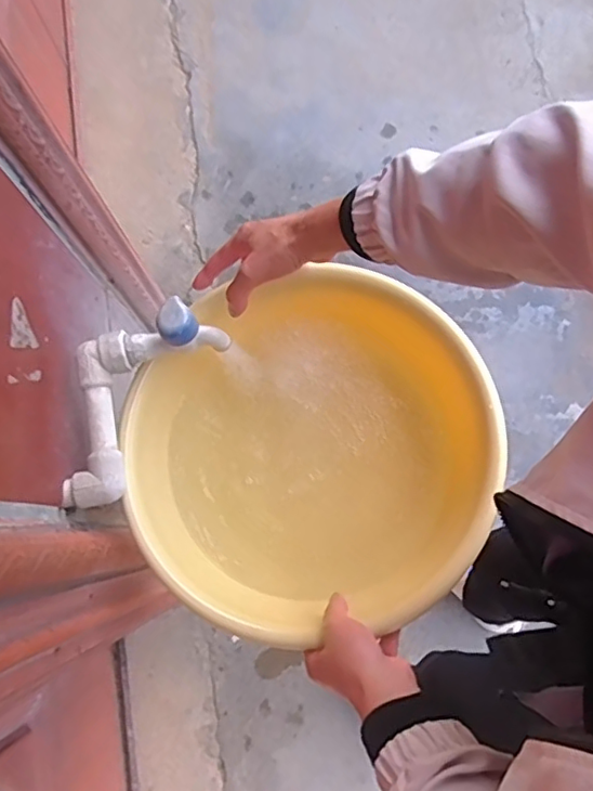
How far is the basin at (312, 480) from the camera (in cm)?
66.2
